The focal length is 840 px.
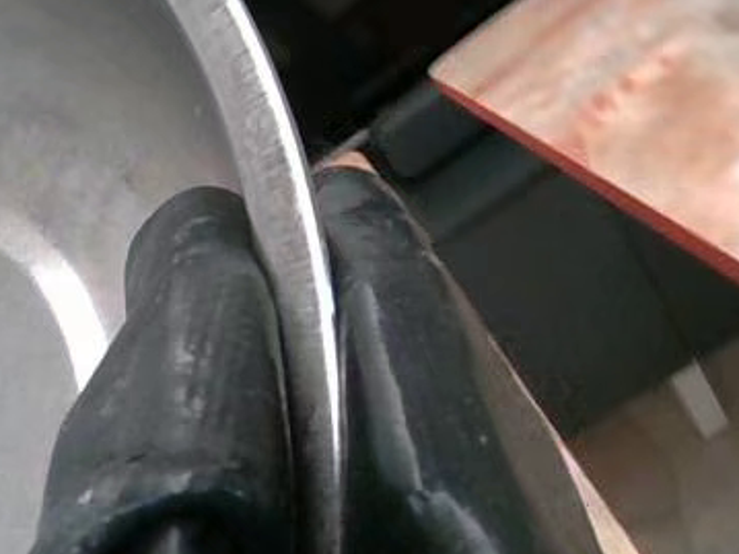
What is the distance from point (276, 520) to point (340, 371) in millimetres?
13

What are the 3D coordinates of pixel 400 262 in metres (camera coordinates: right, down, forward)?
(0.002, -0.001, 0.071)

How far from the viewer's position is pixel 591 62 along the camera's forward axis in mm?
569

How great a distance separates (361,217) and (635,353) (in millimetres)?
890

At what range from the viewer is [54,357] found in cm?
12.4

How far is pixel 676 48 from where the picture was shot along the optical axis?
518 millimetres

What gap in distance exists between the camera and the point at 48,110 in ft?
0.433

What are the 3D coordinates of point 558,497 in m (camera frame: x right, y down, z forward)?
(0.014, 0.016, 0.062)

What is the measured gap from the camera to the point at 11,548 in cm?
11.7

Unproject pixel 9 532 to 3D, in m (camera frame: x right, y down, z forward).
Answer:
(-0.054, 0.039, 0.118)

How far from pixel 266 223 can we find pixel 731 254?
309 millimetres

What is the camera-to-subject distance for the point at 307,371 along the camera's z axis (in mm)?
66

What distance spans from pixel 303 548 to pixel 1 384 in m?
0.085

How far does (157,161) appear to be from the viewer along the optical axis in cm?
11.8

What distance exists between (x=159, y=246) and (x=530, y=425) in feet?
0.118

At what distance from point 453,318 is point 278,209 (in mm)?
18

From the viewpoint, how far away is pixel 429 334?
0.210 ft

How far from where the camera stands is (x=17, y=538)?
116mm
